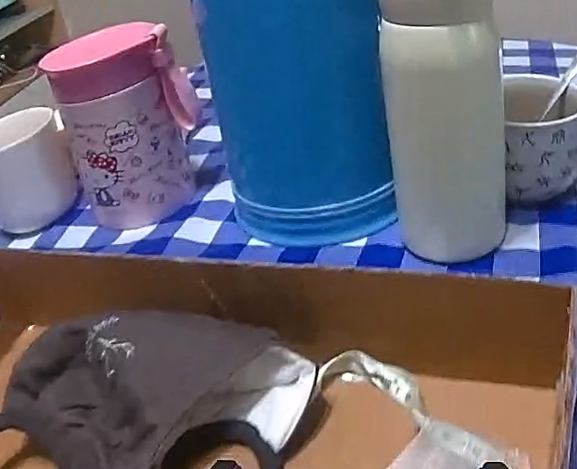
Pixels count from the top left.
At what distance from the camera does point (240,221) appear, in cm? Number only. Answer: 47.1
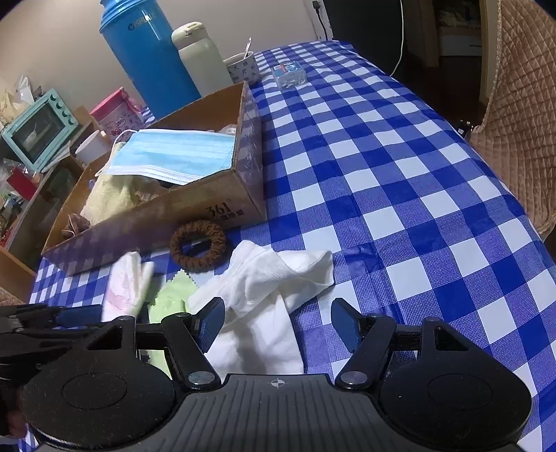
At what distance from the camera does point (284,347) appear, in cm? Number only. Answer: 15.6
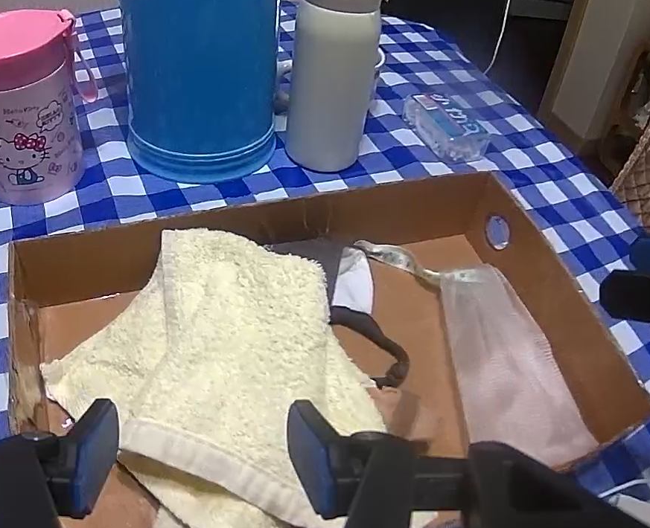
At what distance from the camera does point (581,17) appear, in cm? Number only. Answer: 185.4
